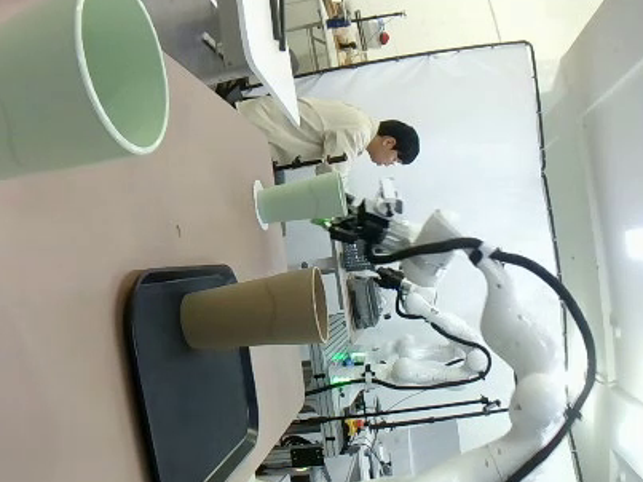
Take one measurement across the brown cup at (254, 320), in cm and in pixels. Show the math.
True span ≈ 6.9 cm
Opposite edges: (251, 281), (256, 345)
Span in pixels = √((256 - 251)² + (345 - 281)²) = 64 px
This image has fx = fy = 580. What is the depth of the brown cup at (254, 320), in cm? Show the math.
Distance from the camera = focal length × true span / span in pixels = 580 × 6.9 / 64 = 62.5 cm
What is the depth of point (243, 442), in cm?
79.4
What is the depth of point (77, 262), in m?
0.46
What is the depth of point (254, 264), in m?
1.02
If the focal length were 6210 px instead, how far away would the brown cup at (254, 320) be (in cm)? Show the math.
Distance from the camera = focal length × true span / span in pixels = 6210 × 6.9 / 64 = 669.5 cm
